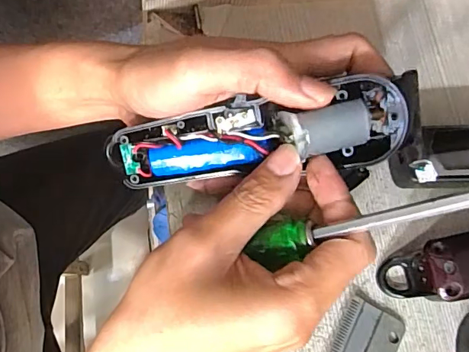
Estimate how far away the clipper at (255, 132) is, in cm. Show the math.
Edge pixels: (105, 146), (414, 119)
Actual size ≈ 16.4 cm
Size in the image = sqrt((414 - 105)^2 + (146 - 119)^2) = 310 px
Focal length ≈ 450 px
Distance = focal length * actual size / size in the image = 450 * 16.4 / 310 = 23.8 cm
